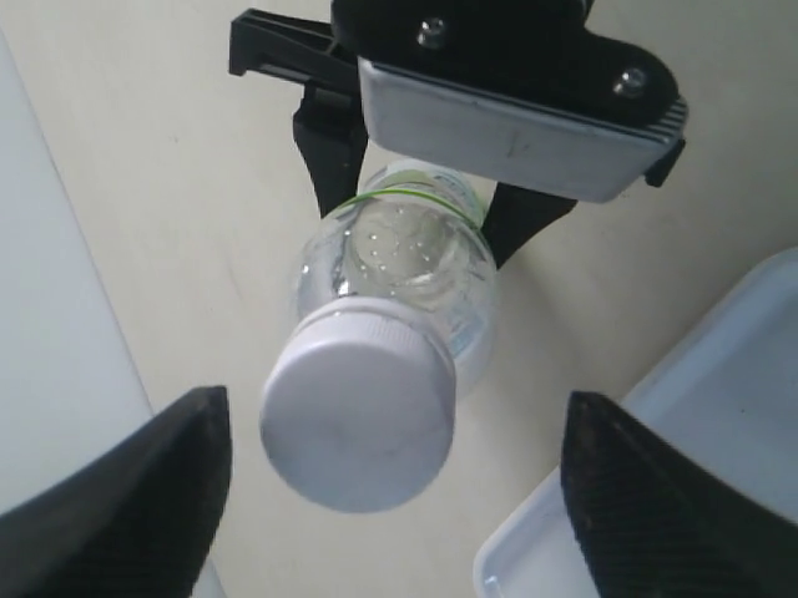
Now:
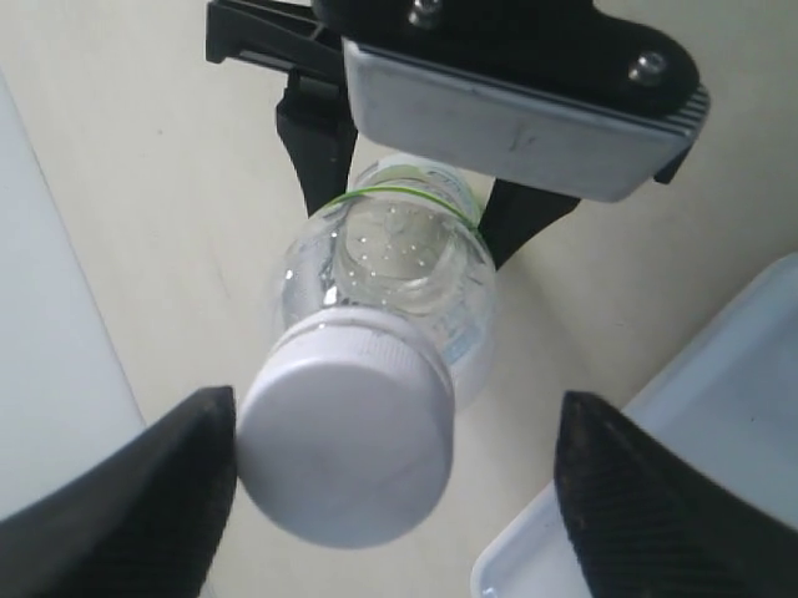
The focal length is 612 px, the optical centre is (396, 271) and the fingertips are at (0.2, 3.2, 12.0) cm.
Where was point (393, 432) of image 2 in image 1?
[401, 404]
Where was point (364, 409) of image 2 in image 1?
[375, 383]
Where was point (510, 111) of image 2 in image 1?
[507, 121]
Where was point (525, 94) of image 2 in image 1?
[521, 106]
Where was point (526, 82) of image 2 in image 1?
[523, 94]
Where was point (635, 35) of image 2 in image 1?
[620, 53]
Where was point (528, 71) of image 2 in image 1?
[524, 84]
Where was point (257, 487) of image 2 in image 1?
[274, 453]
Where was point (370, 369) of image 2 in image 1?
[381, 349]
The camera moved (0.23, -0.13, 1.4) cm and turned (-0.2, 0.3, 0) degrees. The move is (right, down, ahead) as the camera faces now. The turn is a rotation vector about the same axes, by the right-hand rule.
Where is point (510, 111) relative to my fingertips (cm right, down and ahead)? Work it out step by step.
Same point in image 1: (507, 121)
Lens distortion: small
Without the rotation = (507, 121) rotated by (0.2, -0.3, 0) degrees = (504, 119)
Shift in y = 119 − 111 = 8 px, too small to triangulate
Depth by eye ≈ 11.3 cm
Right of the camera = (x − centre x) × depth / focal length = (510 − 396) × 11.3 / 612 = 2.1 cm
Down from the camera = (y − centre y) × depth / focal length = (111 − 271) × 11.3 / 612 = -3.0 cm
From the fingertips = (right, down, depth) − fingertips = (2.1, -3.0, 11.3) − (0.2, 3.2, 12.0) = (1.9, -6.2, -0.7) cm
Between the fingers? no
